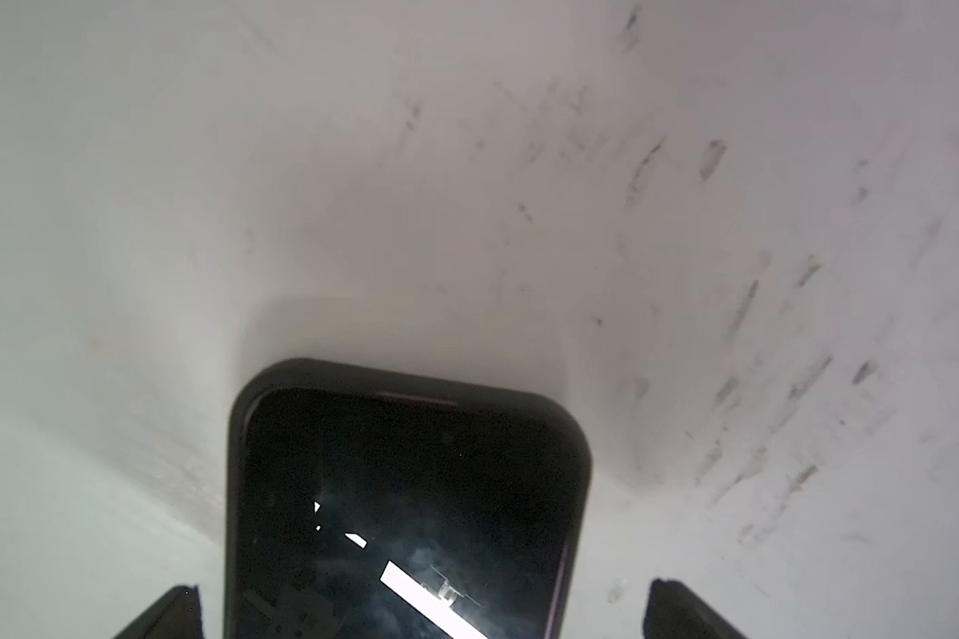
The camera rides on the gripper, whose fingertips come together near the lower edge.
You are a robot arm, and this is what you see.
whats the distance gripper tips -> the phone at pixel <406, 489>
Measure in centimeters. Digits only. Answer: 2
